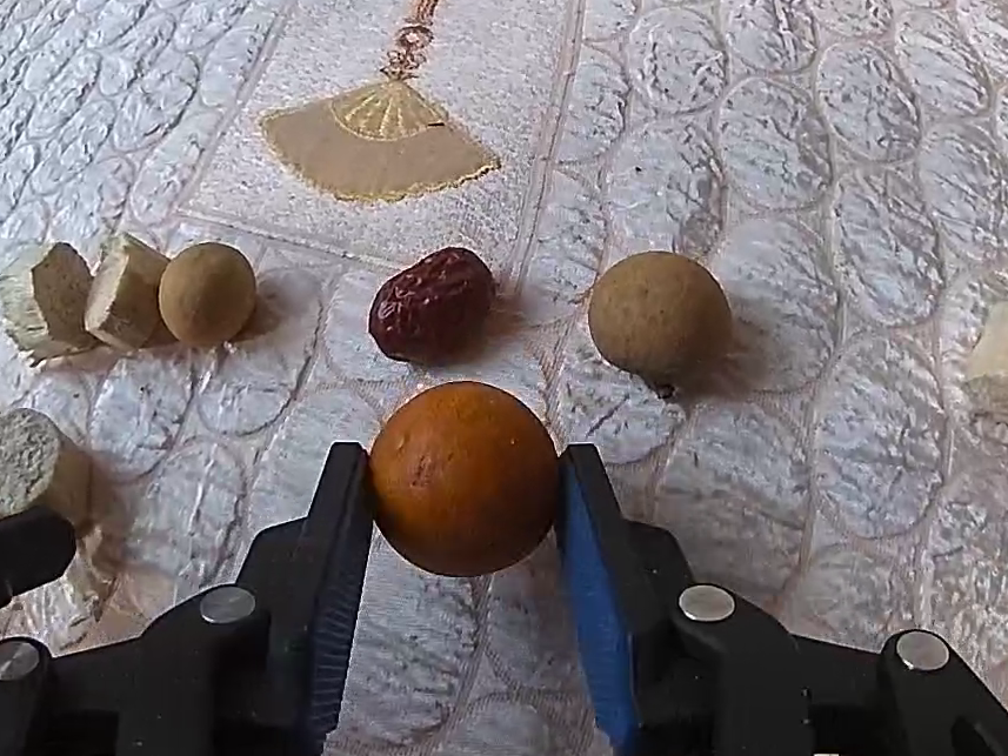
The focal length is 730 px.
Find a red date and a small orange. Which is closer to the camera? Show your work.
Red date: at (427, 316), depth ≈ 15.2 cm
Small orange: at (466, 475), depth ≈ 10.5 cm
Comparison: 10.5 < 15.2
Answer: small orange
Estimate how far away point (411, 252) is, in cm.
17.6
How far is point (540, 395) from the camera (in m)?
0.151
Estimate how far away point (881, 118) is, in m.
0.164
